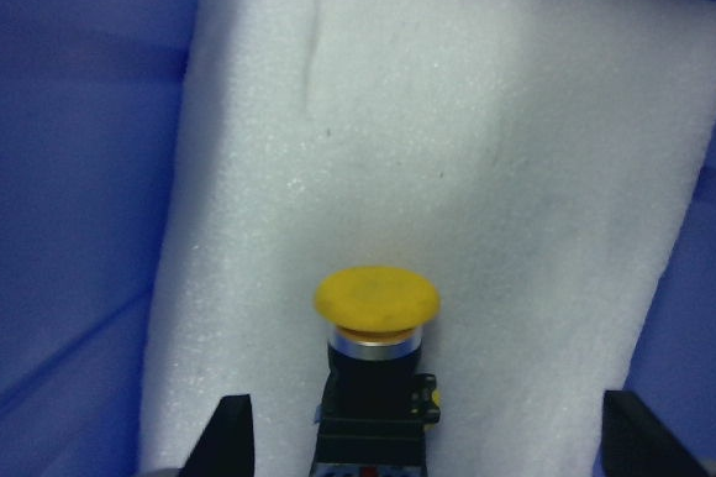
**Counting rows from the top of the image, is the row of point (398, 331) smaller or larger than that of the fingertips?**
smaller

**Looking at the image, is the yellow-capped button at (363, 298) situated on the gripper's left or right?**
left

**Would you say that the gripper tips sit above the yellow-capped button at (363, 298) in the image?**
no

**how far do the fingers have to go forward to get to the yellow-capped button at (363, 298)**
0.014 m

